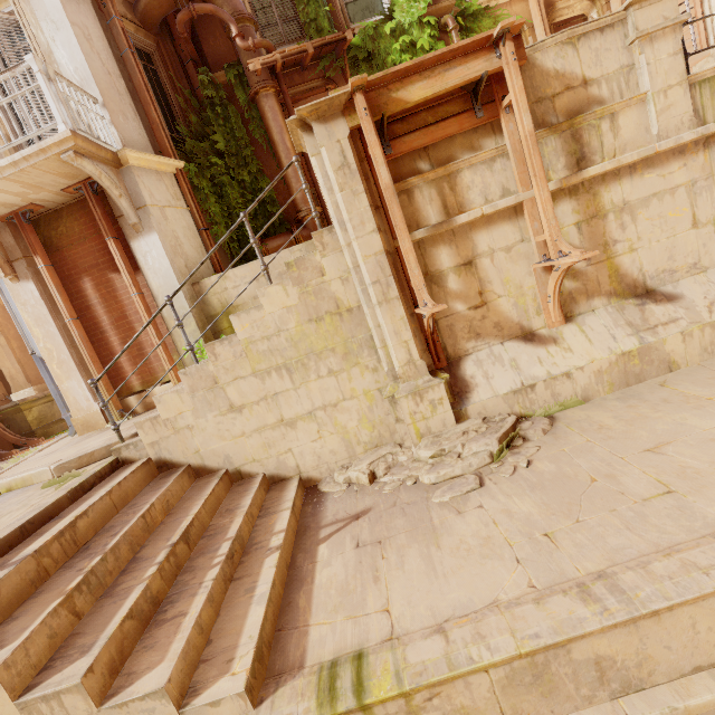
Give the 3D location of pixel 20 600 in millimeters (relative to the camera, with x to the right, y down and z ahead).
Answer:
(-2799, 2019, 2971)

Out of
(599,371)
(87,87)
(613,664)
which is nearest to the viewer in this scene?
(613,664)

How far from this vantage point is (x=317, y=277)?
475 centimetres

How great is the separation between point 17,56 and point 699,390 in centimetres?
1250

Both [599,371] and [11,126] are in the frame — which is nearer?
[599,371]

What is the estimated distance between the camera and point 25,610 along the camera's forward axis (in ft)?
9.35

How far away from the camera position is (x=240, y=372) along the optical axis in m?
4.93

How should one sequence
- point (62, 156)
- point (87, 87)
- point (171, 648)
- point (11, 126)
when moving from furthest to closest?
1. point (11, 126)
2. point (87, 87)
3. point (62, 156)
4. point (171, 648)

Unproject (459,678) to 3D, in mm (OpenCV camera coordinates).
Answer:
(653, 2053, 2285)

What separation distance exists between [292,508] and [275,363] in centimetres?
188

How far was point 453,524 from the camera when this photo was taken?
3.48m

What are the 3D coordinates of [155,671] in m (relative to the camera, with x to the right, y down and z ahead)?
(-1.40, 2.18, 2.48)

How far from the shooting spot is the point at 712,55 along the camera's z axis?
7.97m

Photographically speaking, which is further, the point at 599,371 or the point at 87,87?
the point at 87,87

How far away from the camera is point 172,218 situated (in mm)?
7016

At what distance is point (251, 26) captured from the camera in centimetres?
787

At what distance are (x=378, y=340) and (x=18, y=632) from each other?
13.7ft

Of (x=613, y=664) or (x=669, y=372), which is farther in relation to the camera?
(x=669, y=372)

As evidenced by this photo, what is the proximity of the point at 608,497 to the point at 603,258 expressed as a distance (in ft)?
11.1

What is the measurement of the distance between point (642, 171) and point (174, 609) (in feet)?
23.8

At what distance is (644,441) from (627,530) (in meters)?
1.33

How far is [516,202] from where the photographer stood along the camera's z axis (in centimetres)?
464

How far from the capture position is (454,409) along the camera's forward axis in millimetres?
4809
